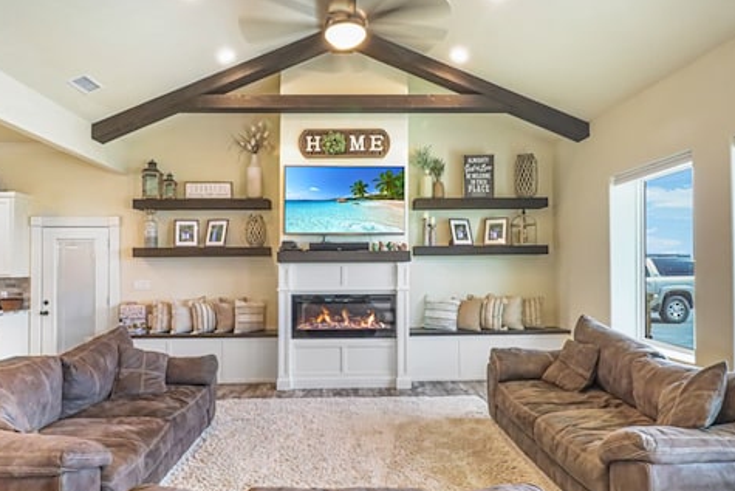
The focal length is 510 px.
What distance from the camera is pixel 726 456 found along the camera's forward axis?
2.29 meters

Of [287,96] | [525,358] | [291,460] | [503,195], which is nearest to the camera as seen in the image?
[291,460]

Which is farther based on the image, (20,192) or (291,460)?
(20,192)

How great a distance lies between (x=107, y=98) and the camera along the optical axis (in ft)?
16.7

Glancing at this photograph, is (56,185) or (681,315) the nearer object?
(681,315)

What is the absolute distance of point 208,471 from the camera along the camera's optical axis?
10.7ft

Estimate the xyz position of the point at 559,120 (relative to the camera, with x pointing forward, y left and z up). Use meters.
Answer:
(5.78, -2.12, 1.38)

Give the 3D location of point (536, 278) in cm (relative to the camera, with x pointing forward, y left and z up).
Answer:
(668, -220, -44)

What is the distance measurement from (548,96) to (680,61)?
58.7 inches

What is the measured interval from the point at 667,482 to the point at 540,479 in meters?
1.08

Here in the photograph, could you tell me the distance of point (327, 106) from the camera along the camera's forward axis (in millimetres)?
5615

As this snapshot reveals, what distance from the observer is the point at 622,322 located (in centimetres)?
525

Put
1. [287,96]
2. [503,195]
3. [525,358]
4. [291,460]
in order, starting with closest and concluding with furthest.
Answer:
[291,460] < [525,358] < [287,96] < [503,195]

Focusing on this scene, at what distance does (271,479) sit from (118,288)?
4.11 meters

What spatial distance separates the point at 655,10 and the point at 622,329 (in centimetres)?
298

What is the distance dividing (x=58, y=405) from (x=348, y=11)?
141 inches

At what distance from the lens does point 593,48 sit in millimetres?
4439

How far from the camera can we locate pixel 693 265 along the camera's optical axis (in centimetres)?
408

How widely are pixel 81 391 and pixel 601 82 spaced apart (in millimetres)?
5046

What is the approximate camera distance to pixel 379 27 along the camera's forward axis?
16.5ft

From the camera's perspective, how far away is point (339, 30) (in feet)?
13.6

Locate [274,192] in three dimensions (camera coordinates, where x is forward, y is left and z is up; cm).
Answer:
(644, 119, 66)

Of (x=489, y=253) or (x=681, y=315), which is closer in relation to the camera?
(x=681, y=315)
